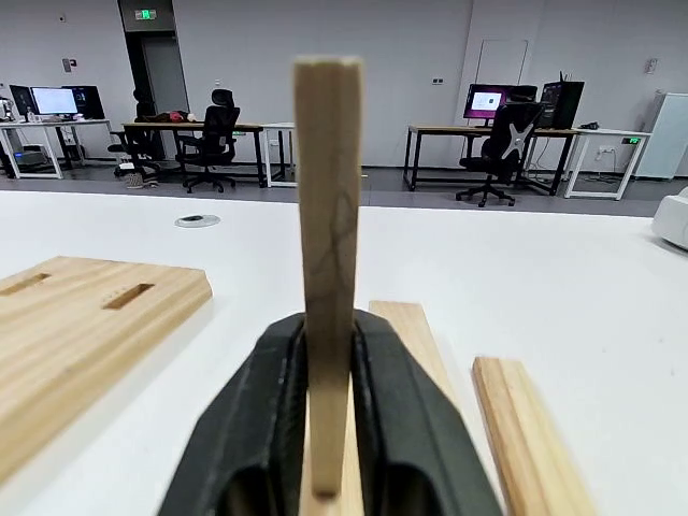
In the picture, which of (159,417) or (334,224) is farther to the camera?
(159,417)

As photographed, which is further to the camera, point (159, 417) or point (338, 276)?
point (159, 417)

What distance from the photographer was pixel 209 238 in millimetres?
437

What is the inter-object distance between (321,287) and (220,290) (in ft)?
0.822

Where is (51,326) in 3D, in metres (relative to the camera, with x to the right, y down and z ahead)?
(-0.182, 0.029, 0.206)

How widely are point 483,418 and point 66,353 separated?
0.769 feet

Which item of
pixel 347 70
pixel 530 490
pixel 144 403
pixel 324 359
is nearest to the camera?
pixel 347 70

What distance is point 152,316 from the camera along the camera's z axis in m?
0.226

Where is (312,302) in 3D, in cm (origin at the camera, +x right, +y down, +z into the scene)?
(-0.6, 0.5, 7.6)

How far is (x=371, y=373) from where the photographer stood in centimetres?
6.8

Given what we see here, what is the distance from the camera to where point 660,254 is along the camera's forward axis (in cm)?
41.7

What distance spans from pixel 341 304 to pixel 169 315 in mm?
204

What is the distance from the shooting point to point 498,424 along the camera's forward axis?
0.521 feet

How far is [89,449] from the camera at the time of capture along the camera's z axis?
159 mm

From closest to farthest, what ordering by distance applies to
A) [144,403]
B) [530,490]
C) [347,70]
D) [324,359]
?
[347,70] → [324,359] → [530,490] → [144,403]

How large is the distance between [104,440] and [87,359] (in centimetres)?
4.6

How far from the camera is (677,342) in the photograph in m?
0.247

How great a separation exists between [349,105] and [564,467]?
0.169 m

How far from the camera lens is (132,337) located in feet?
0.688

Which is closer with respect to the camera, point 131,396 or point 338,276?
point 338,276

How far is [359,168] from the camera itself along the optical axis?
6.8 cm

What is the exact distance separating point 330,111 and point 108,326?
21.1 centimetres

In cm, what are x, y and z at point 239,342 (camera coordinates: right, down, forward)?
(-7.3, 4.5, 23.7)
